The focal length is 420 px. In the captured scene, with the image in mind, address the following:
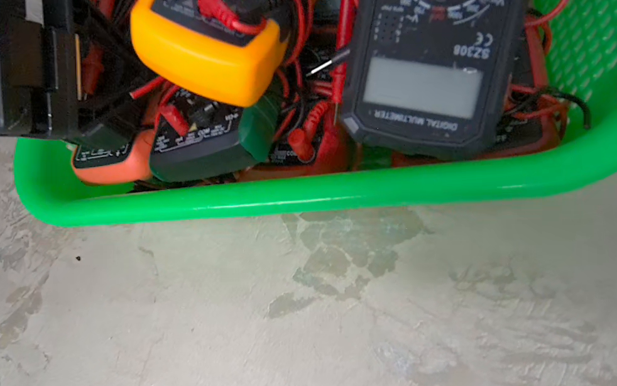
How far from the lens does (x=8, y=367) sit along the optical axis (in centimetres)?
34.3

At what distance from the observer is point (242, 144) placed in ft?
0.716

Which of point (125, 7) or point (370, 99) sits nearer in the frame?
point (370, 99)

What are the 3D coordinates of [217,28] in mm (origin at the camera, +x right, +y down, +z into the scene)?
(-41, -67, 187)

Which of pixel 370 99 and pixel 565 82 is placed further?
pixel 565 82

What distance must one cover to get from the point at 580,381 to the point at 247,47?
227mm

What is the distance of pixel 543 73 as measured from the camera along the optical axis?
10.04 inches

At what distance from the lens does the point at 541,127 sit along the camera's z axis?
23.7 cm

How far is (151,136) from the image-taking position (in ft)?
0.911

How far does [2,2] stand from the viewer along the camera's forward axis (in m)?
0.176

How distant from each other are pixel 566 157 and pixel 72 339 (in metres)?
0.361

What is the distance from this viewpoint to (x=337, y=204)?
201 millimetres

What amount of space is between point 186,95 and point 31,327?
0.838 ft

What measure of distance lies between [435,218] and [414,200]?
0.096 m

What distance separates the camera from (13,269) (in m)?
0.385

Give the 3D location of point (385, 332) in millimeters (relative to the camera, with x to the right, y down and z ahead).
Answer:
(47, 81, 263)

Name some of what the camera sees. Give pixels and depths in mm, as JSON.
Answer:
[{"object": "yellow multimeter", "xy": [207, 46], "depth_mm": 182}]

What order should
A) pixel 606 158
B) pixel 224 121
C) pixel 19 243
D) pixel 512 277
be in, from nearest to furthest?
pixel 606 158, pixel 224 121, pixel 512 277, pixel 19 243
